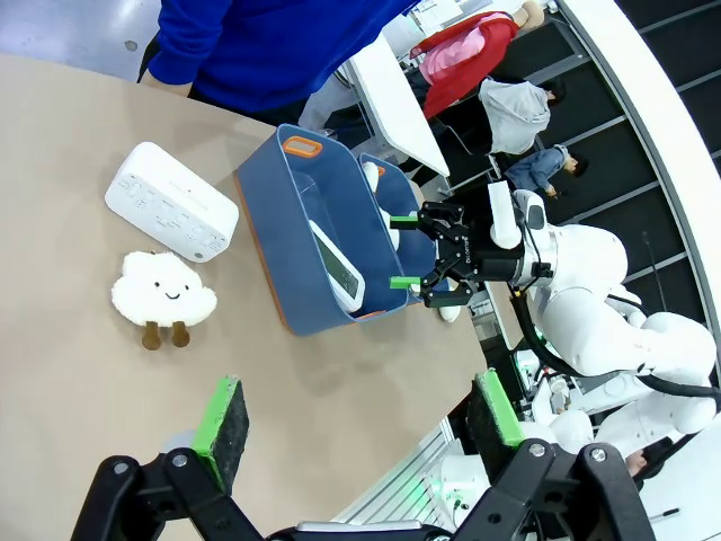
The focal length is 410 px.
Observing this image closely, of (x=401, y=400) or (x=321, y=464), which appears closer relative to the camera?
(x=321, y=464)

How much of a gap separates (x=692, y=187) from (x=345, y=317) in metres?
4.221

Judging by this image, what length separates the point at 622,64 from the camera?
10.257 feet

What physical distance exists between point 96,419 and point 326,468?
0.295 m

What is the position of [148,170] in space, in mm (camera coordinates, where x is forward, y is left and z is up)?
(337, 197, 98)

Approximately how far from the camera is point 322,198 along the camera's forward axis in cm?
69.7

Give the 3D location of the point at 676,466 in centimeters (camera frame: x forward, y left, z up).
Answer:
(253.0, -277.8, -166.1)

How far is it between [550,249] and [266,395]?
0.397 meters

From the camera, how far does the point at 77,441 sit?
0.853 feet

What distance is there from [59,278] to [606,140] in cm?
446.6

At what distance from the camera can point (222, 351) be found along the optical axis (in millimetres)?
427

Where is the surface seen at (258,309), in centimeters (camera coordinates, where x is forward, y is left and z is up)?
(49.4, 12.5, -4.0)

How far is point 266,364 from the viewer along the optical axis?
47.2 centimetres

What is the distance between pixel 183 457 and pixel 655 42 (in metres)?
4.815

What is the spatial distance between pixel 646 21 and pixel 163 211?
4801 millimetres

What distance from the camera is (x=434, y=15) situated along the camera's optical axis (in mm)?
2719

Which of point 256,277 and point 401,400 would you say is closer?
point 256,277

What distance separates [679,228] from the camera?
3.162 meters

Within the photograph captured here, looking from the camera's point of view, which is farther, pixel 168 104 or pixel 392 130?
pixel 392 130

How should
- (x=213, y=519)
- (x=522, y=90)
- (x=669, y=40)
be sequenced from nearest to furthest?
(x=213, y=519) < (x=522, y=90) < (x=669, y=40)

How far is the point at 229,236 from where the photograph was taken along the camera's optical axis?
403mm

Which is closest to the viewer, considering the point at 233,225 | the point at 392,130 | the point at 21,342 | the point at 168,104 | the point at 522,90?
the point at 21,342

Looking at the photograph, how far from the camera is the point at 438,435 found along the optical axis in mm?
1043
